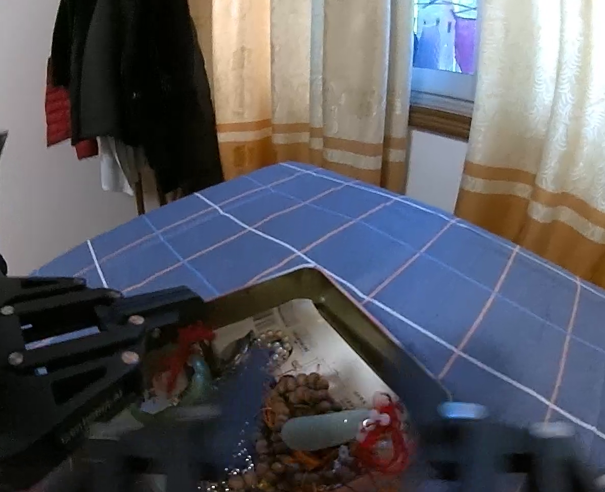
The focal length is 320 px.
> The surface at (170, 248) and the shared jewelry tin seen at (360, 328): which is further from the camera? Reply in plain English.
Checking the surface at (170, 248) against the shared jewelry tin seen at (360, 328), the farther from the camera turns out to be the surface at (170, 248).
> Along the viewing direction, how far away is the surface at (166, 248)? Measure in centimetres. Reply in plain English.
The surface at (166, 248) is at a depth of 34.3 cm.
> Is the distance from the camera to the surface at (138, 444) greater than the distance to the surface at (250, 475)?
No.
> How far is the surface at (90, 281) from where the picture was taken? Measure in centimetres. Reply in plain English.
The depth of the surface at (90, 281) is 29.8 cm.
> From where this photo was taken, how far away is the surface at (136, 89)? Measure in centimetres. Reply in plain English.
From where the picture was taken, the surface at (136, 89) is about 72.9 cm away.
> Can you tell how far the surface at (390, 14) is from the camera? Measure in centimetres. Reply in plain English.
The surface at (390, 14) has a depth from the camera of 54.5 cm.
